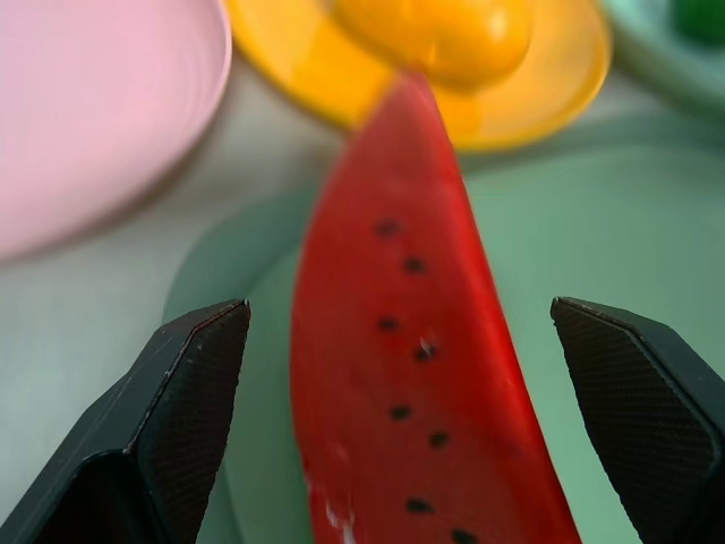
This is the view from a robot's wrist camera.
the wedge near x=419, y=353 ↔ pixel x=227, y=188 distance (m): 0.11
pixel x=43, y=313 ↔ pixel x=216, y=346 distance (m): 0.10
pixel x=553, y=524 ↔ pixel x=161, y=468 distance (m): 0.06
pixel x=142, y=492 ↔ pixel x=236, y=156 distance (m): 0.15
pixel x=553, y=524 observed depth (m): 0.07
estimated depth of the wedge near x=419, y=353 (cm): 9
